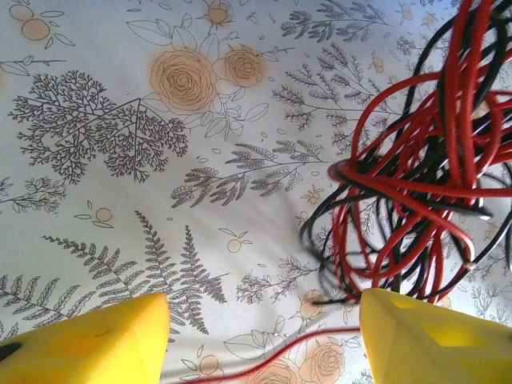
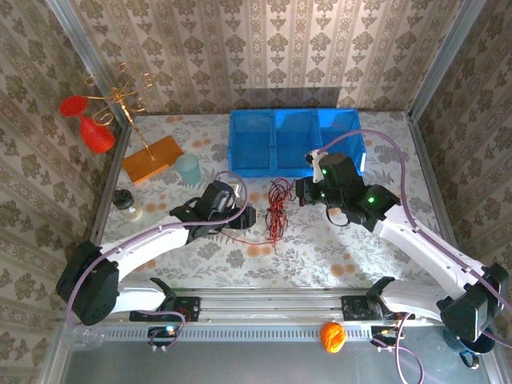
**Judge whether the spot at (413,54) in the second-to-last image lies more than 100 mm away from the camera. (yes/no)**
Yes

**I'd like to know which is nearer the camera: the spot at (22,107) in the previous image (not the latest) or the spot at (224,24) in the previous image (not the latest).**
The spot at (22,107) in the previous image (not the latest)

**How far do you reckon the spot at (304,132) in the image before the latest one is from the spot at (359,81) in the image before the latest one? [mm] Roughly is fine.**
About 71 mm

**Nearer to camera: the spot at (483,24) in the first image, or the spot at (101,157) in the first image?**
The spot at (483,24) in the first image

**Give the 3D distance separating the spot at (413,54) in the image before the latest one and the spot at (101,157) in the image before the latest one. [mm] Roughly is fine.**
About 265 mm

